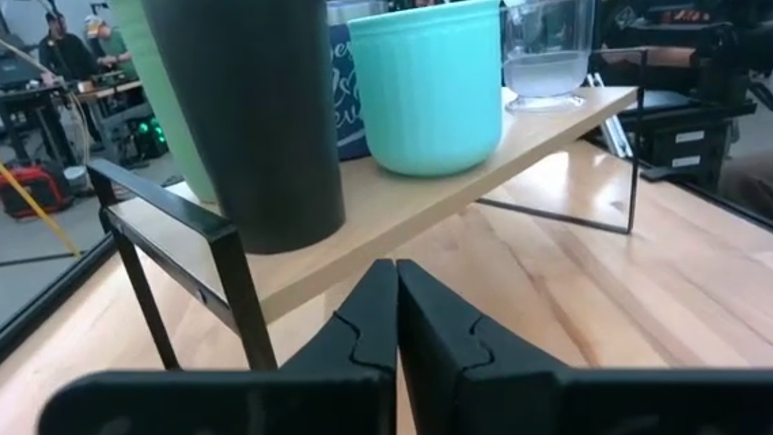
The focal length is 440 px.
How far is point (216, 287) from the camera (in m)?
0.174
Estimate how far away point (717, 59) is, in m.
0.734
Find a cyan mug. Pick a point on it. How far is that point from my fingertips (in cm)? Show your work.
Where the fingertips would meet: pixel (396, 282), depth ≈ 11.0 cm
Cyan mug: pixel (434, 86), depth ≈ 22.8 cm
Forward = object depth - fingertip depth = 22.8 - 11.0 = 11.8 cm
Right of the fingertips ≈ 3.1 cm
Down from the fingertips ≈ -8.1 cm
Distance = sqrt(forward^2 + right^2 + down^2) = sqrt(11.8^2 + 3.1^2 + (-8.1)^2) = 14.6 cm
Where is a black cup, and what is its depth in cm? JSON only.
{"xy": [243, 93], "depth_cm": 17.0}
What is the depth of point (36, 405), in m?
0.340
